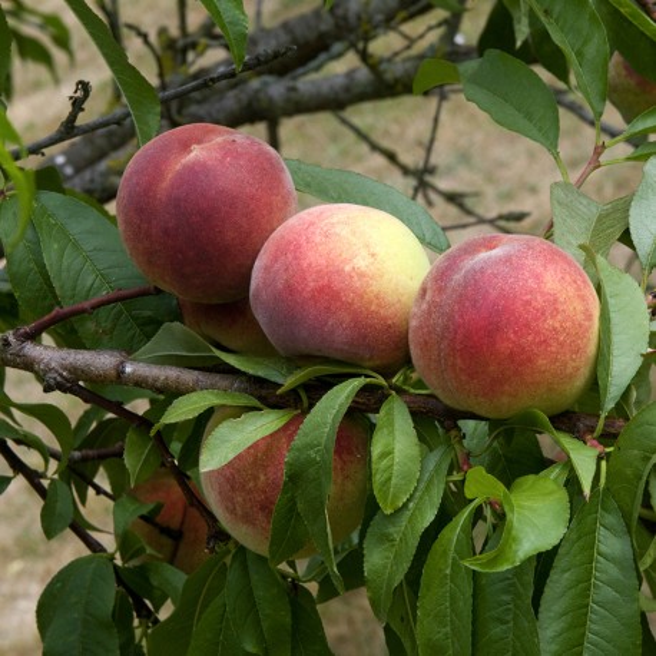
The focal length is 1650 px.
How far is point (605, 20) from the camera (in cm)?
76.1
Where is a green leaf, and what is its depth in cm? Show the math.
Position in the image: (311, 480)
Edge pixels: (291, 556), (335, 386)
Span in the image = sqrt((335 - 291)^2 + (556 - 386)^2) = 176 px
Physical span ≈ 6.7 cm
Distance from the camera = focal length * physical span / span in the image = 1650 * 6.7 / 176 = 62.8 cm
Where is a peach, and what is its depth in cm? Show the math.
Position in the image: (506, 327)
Edge pixels: (410, 321), (597, 333)
Span in the image = sqrt((597 - 410)^2 + (333 - 321)^2) = 187 px
Physical span ≈ 7.1 cm
Distance from the camera = focal length * physical span / span in the image = 1650 * 7.1 / 187 = 62.6 cm
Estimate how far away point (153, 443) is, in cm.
74.9
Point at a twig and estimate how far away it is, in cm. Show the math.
Position in the image: (164, 98)
Edge pixels: (12, 155), (292, 46)
Span in the image = sqrt((292 - 12)^2 + (155 - 46)^2) = 300 px
Physical span ≈ 14.9 cm
Distance from the camera = focal length * physical span / span in the image = 1650 * 14.9 / 300 = 82.0 cm
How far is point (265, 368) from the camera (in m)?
0.673
